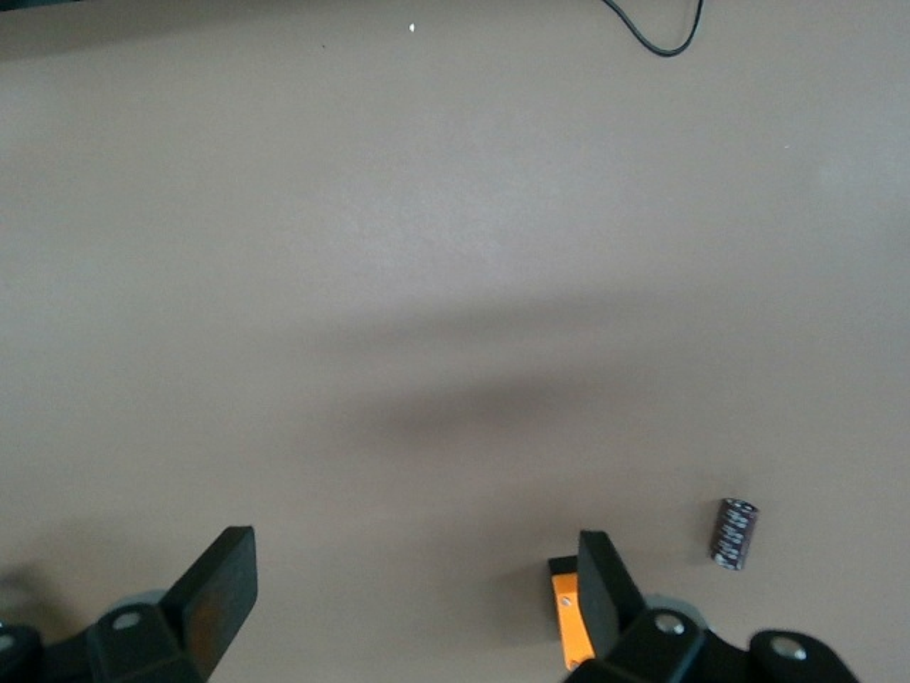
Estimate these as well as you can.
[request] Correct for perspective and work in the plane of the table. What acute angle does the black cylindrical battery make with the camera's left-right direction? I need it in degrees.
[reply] 80
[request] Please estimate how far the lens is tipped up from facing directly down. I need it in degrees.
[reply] 8
